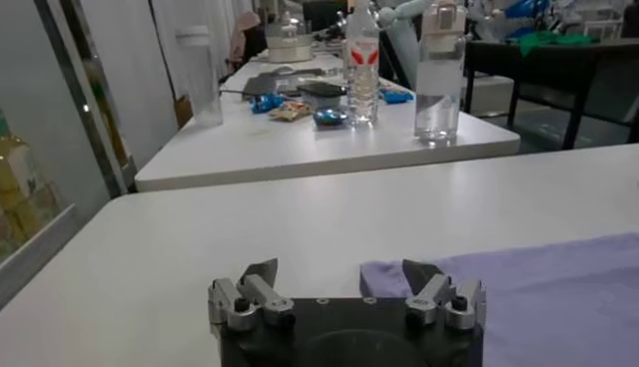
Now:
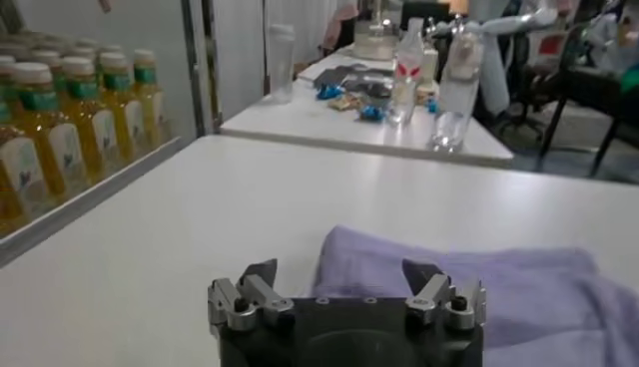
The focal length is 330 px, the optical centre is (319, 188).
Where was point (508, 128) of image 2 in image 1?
hidden
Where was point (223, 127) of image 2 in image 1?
[138, 177]
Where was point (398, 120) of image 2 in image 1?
[366, 119]
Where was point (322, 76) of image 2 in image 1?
[249, 86]
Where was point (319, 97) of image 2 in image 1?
[255, 111]
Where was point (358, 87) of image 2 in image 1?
[299, 90]
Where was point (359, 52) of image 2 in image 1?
[276, 56]
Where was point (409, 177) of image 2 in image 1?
[433, 194]
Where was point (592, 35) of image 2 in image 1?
[472, 13]
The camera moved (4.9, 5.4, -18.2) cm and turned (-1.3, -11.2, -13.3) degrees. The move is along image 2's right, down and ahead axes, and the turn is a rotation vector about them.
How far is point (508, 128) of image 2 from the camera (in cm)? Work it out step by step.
Match in image 1: hidden, so can't triangulate
Depth ~ 363.3 cm
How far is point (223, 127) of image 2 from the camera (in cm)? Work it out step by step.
Match in image 1: (138, 177)
Lens distortion: small
Without the rotation = (138, 177) rotated by (1.3, 11.2, 13.3) degrees = (221, 140)
Disparity in y = 140 - 127 = 13 px
Pixels from centre = 140 - 188 = -48 px
Depth = (focal length * move down - pixels from centre * move ahead) / disparity = (330 * 5.4 - (-48) * (-18.2)) / 13 = (1782 - 873.6) / 13 = 908.4 / 13 = 69.9 cm
